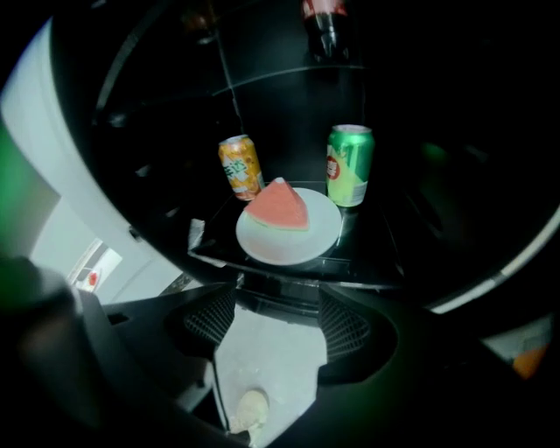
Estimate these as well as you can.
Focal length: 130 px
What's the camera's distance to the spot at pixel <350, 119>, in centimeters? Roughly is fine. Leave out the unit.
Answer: 21
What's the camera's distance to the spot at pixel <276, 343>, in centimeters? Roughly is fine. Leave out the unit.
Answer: 39
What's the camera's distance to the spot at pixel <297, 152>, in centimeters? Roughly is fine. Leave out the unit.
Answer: 29
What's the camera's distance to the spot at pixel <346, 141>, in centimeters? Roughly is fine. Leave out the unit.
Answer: 14
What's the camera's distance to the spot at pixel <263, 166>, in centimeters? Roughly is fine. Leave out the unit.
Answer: 34
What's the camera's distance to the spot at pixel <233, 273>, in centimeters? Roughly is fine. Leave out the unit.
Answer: 29
